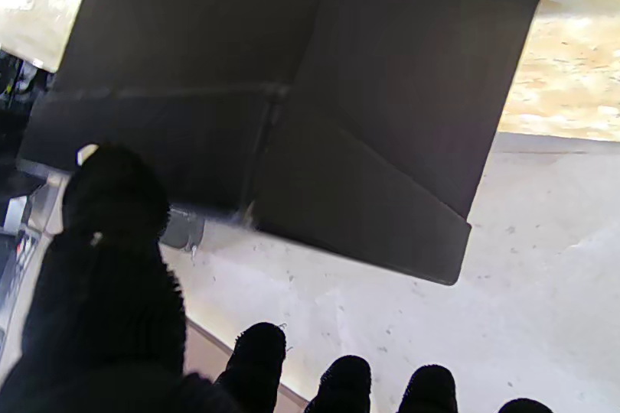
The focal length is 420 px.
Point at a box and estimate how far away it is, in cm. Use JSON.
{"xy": [297, 111], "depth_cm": 9.4}
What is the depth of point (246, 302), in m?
0.543
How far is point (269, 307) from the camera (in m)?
0.513
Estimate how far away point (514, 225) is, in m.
0.366
